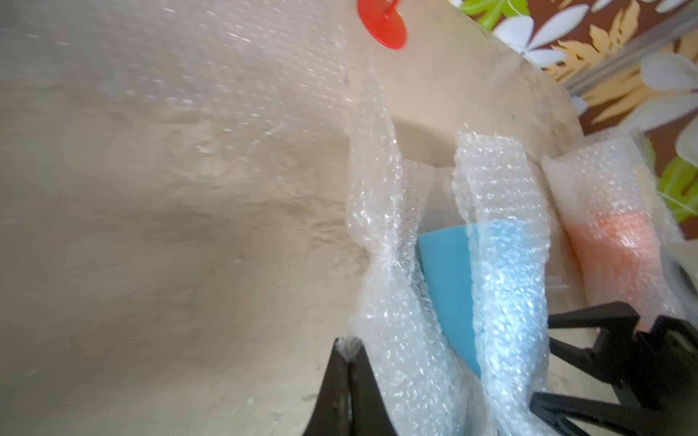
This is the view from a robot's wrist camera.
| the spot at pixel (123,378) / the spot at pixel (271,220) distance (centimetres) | 10.5 |
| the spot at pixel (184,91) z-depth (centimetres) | 16.6 |
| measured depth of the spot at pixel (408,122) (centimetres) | 27.5 |
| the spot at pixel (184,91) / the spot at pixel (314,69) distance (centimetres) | 11.1 |
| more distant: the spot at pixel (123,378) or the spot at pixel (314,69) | spot at pixel (314,69) |
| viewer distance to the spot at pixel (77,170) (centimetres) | 13.0 |
